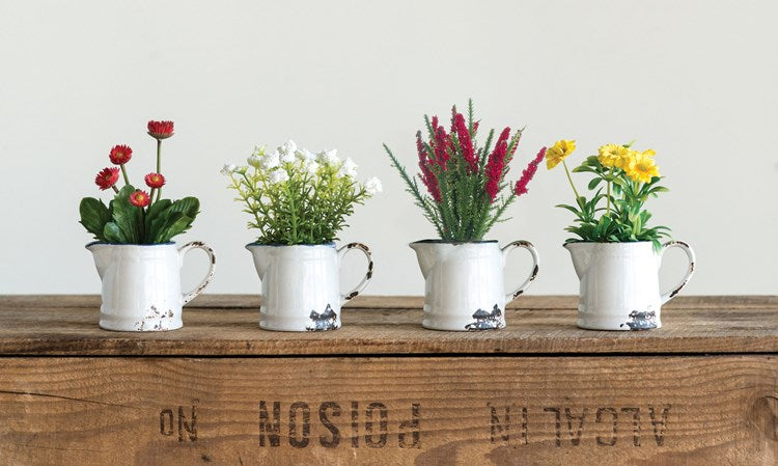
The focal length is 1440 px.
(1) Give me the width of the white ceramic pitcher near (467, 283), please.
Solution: 0.10 m
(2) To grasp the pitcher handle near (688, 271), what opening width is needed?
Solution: 0.03 m
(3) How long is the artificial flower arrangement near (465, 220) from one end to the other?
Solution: 0.20 m
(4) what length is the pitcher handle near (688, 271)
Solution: 0.05 m
